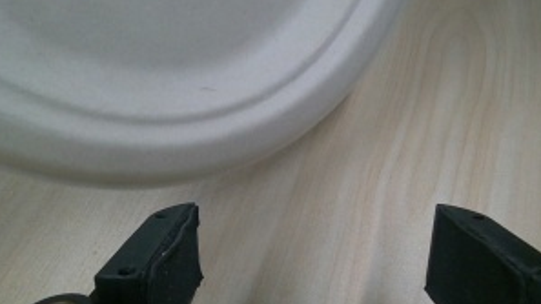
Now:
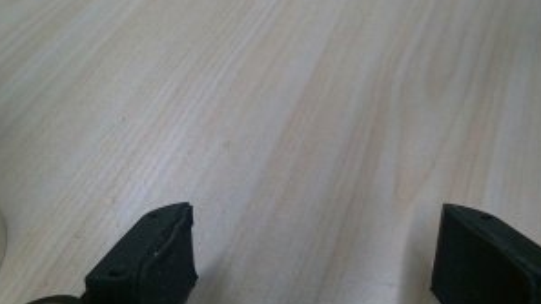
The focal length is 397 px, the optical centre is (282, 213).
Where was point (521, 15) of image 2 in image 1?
[501, 112]
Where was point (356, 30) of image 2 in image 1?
[335, 134]
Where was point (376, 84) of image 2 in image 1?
[356, 201]
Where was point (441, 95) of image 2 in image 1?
[423, 212]
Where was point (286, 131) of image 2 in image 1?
[265, 263]
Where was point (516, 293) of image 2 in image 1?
on the gripper
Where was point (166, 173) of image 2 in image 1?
out of view
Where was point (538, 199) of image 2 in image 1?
out of view
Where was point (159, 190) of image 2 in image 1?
out of view
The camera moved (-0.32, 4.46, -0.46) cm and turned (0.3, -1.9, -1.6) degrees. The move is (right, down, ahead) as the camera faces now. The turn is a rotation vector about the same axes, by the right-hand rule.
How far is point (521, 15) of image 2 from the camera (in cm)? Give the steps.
In image 1: (501, 112)
Lens distortion: small
Without the rotation = (501, 112) rotated by (-0.3, 1.9, 1.6) degrees = (521, 119)
Parallax in y = 119 − 15 = 104 px
Pixels from centre = 119 − 213 = -94 px
Depth = (focal length × move down − pixels from centre × move ahead) ÷ parallax = (397 × 4.46 − (-94) × (-0.46)) ÷ 104 = (1770.62 − 43.24) ÷ 104 = 1727.38 ÷ 104 = 16.6 cm
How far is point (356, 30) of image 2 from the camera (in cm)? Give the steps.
In image 1: (335, 134)
Lens distortion: small
Without the rotation = (335, 134) rotated by (-0.3, 1.9, 1.6) degrees = (351, 137)
Parallax in y = 137 − 30 = 107 px
Pixels from centre = 137 − 213 = -76 px
Depth = (focal length × move down − pixels from centre × move ahead) ÷ parallax = (397 × 4.46 − (-76) × (-0.46)) ÷ 107 = (1770.62 − 34.96) ÷ 107 = 1735.66 ÷ 107 = 16.2 cm
